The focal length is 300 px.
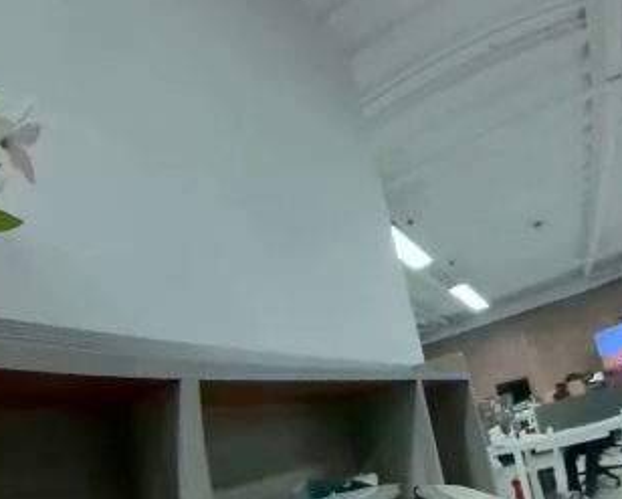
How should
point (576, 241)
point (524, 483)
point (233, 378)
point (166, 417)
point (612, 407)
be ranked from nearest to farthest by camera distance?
point (166, 417), point (233, 378), point (612, 407), point (524, 483), point (576, 241)

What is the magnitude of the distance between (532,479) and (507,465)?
0.492 meters

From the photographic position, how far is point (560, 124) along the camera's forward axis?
184.2cm

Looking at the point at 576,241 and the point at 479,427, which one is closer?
the point at 479,427

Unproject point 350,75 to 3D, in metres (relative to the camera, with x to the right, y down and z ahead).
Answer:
(0.146, -0.828, 1.437)

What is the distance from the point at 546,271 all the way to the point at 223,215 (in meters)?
4.880

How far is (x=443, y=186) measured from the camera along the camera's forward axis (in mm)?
2471

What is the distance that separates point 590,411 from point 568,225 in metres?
2.318

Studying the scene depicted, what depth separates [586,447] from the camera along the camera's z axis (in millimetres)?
1555

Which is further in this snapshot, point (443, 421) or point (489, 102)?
point (489, 102)

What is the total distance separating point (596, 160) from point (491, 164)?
0.966 m

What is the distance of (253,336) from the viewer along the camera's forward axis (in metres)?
0.390

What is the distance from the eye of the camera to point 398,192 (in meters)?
2.541

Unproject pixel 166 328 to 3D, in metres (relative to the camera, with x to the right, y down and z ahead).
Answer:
(-0.154, 0.075, 0.316)

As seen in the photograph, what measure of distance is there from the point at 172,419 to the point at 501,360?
16.795 ft

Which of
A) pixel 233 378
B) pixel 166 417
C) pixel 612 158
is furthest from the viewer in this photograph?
pixel 612 158

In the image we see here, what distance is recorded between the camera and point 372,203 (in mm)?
928

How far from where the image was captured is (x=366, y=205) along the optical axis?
0.882 metres

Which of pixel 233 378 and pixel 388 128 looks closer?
pixel 233 378

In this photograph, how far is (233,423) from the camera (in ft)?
0.993

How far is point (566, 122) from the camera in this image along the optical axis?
1.814 m

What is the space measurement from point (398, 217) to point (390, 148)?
80.2 centimetres

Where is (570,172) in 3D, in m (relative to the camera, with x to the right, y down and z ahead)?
(2.275, -0.875, 2.221)
